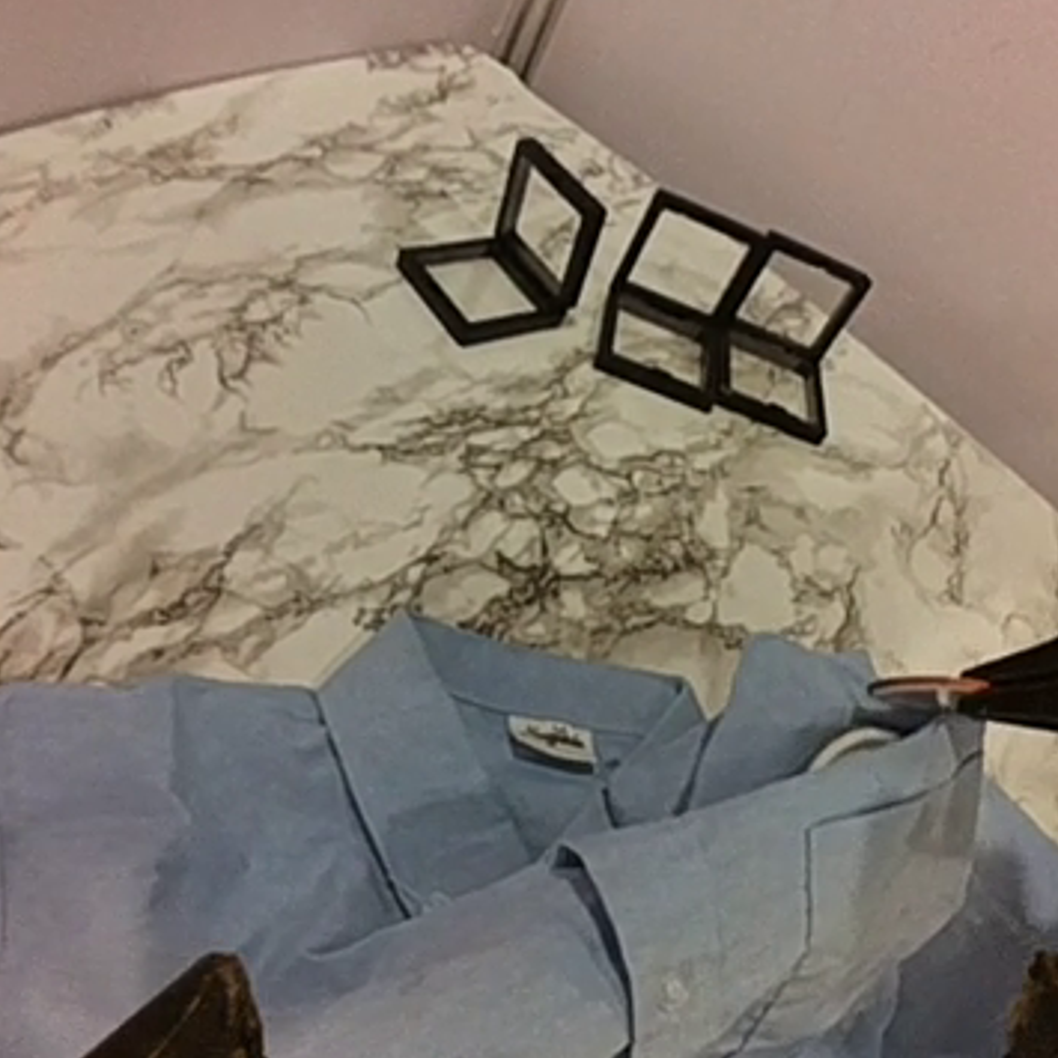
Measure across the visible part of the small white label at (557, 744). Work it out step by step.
True size ≈ 3.4 cm
Edge pixels: (508, 732), (594, 754)
Size in the image = √((594 - 508)² + (754 - 732)²) = 89 px
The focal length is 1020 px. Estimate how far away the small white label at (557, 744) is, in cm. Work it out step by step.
Distance from the camera = focal length · true size / size in the image = 1020 · 3.4 / 89 = 39.0 cm
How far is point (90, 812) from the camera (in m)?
0.262
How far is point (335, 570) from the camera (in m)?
0.385
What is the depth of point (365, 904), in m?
0.293
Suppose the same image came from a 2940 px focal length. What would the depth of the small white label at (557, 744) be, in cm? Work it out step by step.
Distance from the camera = focal length · true size / size in the image = 2940 · 3.4 / 89 = 112.3 cm
